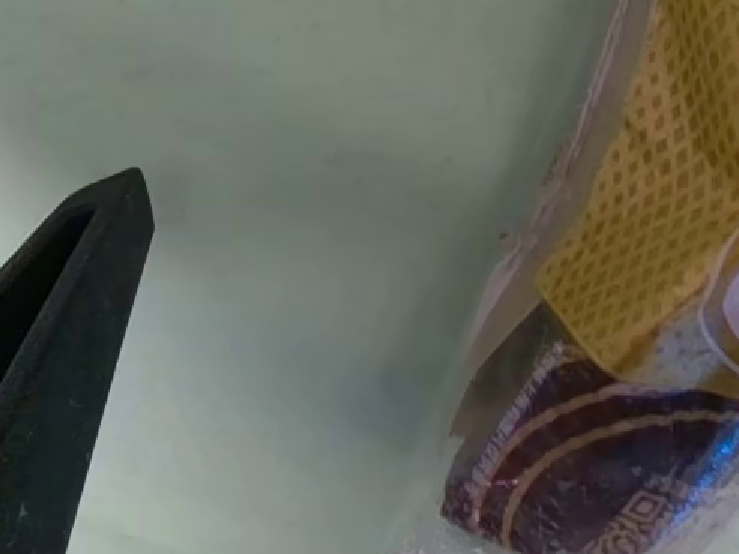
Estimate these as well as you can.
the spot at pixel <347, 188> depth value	13.8 centimeters
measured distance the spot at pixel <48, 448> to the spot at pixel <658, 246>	6.3 centimeters
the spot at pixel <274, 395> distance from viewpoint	15.2 centimeters
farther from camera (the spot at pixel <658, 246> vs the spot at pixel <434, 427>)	the spot at pixel <434, 427>
